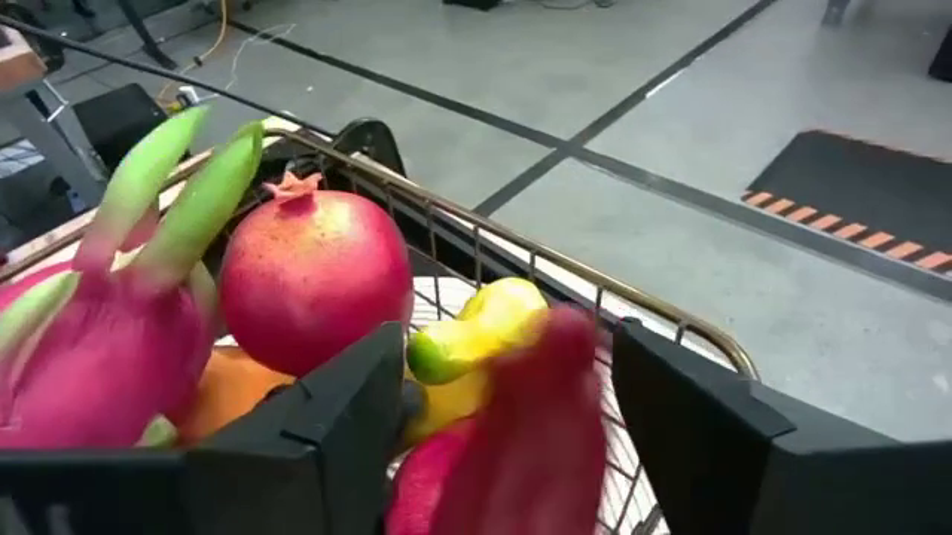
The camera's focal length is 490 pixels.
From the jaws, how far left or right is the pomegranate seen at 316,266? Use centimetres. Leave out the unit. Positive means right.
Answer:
-6.8
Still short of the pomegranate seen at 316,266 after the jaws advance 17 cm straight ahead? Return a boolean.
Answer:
false
